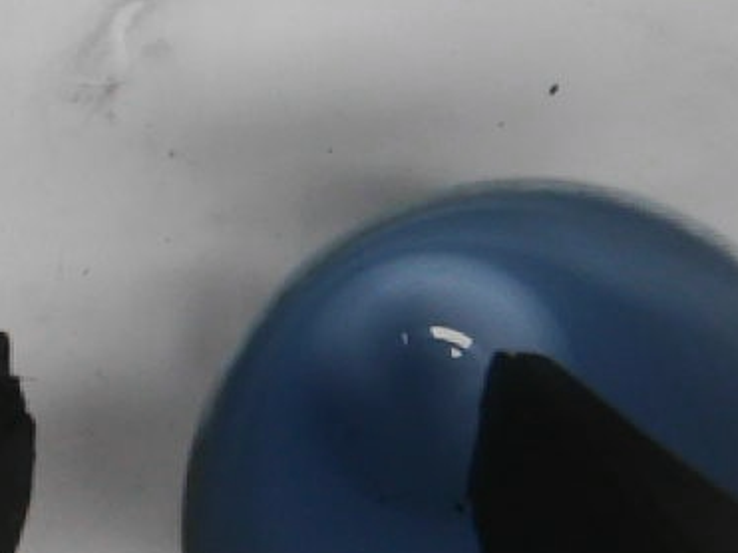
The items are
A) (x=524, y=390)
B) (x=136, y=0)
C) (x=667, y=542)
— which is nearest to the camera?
(x=667, y=542)

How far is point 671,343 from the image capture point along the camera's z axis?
18.4 centimetres

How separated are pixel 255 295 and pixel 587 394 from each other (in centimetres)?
9.4

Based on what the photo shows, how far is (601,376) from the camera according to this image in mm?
183

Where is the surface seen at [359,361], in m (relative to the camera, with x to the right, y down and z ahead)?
(-0.002, 0.016, 0.188)

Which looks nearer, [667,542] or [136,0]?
[667,542]

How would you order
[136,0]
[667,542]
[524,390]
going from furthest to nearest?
[136,0] > [524,390] > [667,542]

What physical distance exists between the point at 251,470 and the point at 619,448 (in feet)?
0.34

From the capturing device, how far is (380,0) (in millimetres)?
189

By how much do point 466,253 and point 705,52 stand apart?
6.1 centimetres

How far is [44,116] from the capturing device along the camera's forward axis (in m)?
0.19

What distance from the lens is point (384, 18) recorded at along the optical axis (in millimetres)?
189

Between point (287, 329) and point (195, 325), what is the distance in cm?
1.8

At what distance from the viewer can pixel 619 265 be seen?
0.19 m

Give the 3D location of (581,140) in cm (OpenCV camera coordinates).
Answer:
(4.1, -2.7, 19.3)

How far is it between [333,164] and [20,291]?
6.6 centimetres

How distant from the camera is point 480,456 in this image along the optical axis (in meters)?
0.12

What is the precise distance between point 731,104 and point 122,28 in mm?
119

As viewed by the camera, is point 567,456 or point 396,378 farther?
point 396,378

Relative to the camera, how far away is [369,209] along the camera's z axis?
190 millimetres

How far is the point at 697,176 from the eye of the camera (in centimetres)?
19.4

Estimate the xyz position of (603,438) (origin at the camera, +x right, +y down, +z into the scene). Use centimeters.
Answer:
(2.2, 1.5, 9.9)
